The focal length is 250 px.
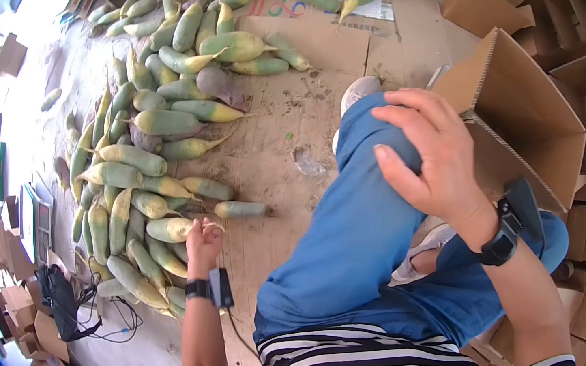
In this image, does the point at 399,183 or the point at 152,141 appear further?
the point at 152,141

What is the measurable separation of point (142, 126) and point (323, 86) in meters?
0.508

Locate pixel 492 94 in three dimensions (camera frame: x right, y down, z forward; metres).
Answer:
(0.452, -0.206, 0.412)

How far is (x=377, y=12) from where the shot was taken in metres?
0.676

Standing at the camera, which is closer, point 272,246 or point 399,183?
point 399,183

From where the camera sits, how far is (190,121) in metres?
0.604

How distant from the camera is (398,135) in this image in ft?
0.664

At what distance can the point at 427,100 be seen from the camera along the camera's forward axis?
0.194 m

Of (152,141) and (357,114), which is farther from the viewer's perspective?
(152,141)

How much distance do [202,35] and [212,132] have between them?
302mm

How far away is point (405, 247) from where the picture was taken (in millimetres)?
268

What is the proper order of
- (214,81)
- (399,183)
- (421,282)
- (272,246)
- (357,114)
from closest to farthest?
(399,183) → (357,114) → (421,282) → (214,81) → (272,246)

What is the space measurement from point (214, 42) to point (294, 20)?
26.0 centimetres

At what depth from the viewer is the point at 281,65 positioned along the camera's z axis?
65.1 cm

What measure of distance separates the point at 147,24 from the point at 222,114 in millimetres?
542

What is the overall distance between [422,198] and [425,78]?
0.663 meters

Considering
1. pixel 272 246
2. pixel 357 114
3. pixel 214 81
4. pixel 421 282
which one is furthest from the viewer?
pixel 272 246

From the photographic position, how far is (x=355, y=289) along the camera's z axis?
0.937 feet

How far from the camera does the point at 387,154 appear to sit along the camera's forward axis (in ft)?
0.646

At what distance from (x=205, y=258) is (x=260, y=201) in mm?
274

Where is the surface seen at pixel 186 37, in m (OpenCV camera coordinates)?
(-0.327, -0.412, 0.590)

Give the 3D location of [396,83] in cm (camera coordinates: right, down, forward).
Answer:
(30.7, -30.3, 67.0)

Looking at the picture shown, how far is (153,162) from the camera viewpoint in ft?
1.897
